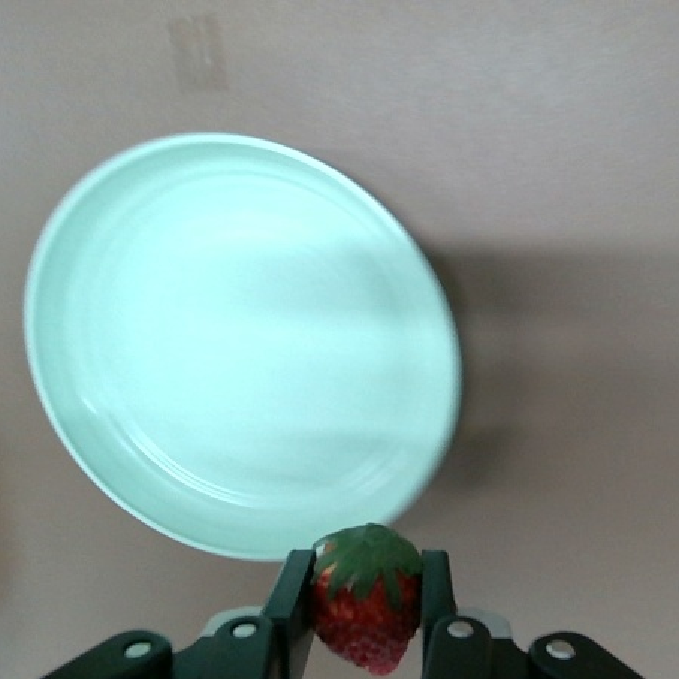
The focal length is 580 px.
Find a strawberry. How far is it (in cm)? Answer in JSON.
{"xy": [365, 600], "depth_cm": 13.5}
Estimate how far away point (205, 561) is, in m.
0.324
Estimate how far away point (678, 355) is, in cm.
25.6
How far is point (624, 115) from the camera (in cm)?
23.0
